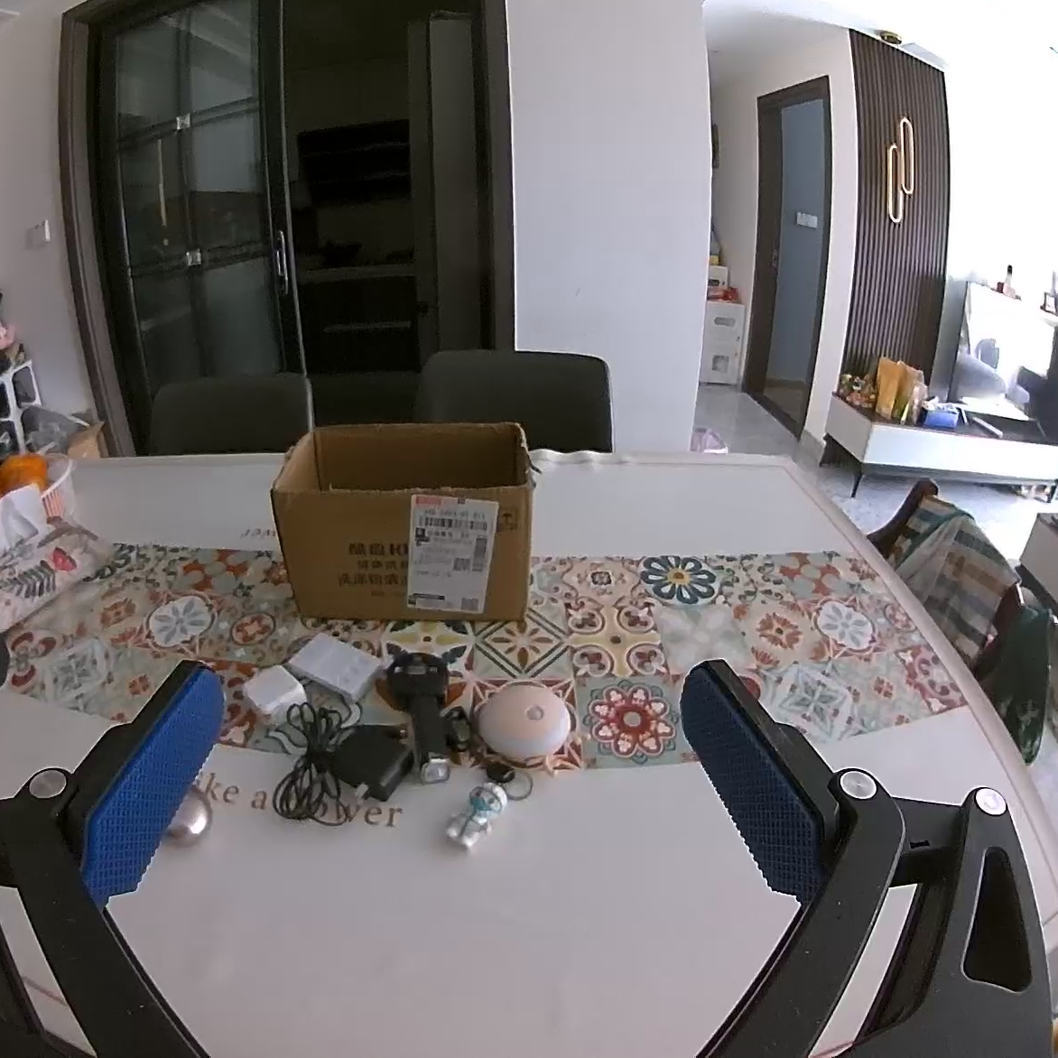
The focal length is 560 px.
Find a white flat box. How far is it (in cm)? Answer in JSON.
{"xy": [336, 663], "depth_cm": 48.2}
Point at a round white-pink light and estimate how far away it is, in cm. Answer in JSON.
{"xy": [525, 722], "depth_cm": 40.1}
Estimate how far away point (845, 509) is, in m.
2.083
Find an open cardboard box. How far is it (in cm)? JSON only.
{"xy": [412, 531], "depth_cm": 48.7}
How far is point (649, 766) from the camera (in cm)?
38.6
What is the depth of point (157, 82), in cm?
131.9
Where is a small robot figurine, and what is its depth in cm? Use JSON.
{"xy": [476, 815], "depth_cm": 34.4}
